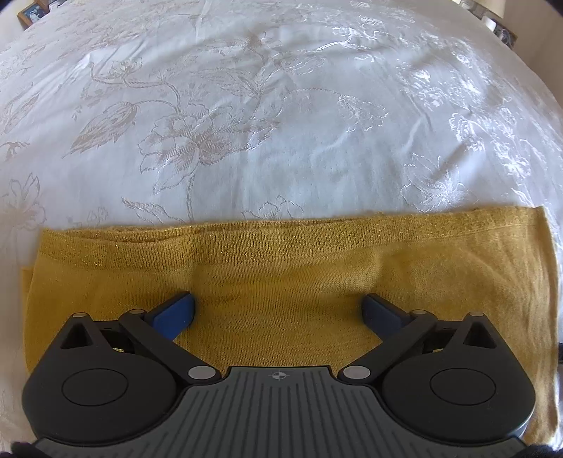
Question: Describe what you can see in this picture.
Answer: Two black gripper fingers are pressed into a mustard-yellow piece of fabric, which looks like a folded garment, lying on a white cover with a floral pattern.

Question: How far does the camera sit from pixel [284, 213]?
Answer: In camera coordinates, pixel [284, 213] has a depth of 14.2 cm.

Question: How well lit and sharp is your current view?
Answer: The view is evenly lit and mostly clear, with the fabric texture easy to see.

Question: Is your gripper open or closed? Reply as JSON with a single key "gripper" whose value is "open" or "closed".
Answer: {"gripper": "open"}

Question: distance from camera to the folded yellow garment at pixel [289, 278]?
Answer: Along the camera's viewing axis, the folded yellow garment at pixel [289, 278] is 12.7 cm out.

